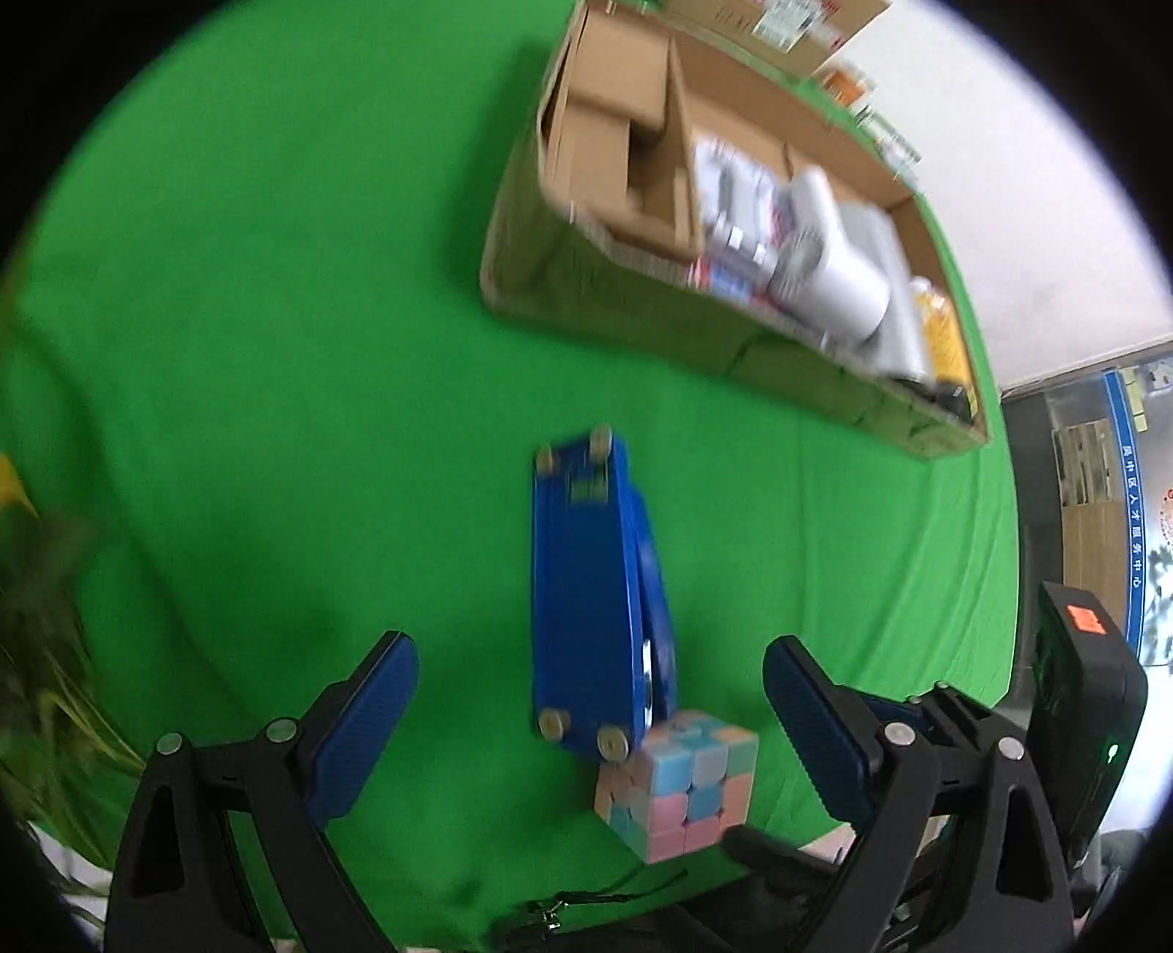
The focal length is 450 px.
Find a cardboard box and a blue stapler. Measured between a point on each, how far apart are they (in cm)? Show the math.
Cardboard box: pixel (556, 269), depth ≈ 16.5 cm
Blue stapler: pixel (605, 646), depth ≈ 17.4 cm
Difference across the image ≈ 15.4 cm
Depth difference = 17.4 − 16.5 = 0.9 cm
Total distance = √(difference across the image² + depth difference²) = √(15.4² + 0.9²) = 15.4 cm
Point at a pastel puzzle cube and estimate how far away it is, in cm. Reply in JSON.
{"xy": [686, 786], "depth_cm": 16.8}
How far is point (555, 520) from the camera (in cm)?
19.7
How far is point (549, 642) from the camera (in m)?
0.194
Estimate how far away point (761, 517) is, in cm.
25.8
